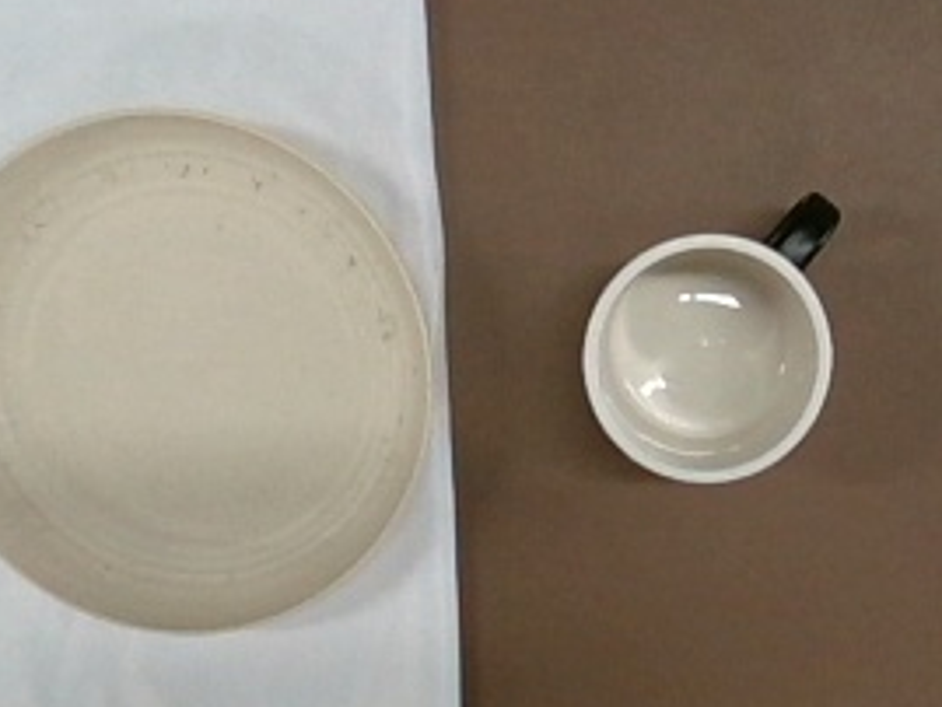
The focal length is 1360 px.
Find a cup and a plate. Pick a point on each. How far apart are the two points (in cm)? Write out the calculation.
Cup: at (712, 334), depth: about 60.5 cm
Plate: at (166, 334), depth: about 60.0 cm
Gap across the image: about 24.2 cm
Depth gap = 60.5 - 60.0 = 0.5 cm
Distance = sqrt(gap across the image^2 + depth gap^2) = sqrt(24.2^2 + 0.5^2) = 24.2 cm
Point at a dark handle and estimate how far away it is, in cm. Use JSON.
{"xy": [803, 229], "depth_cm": 57.2}
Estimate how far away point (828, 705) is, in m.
0.64
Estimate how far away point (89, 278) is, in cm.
59.5
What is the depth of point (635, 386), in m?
0.61
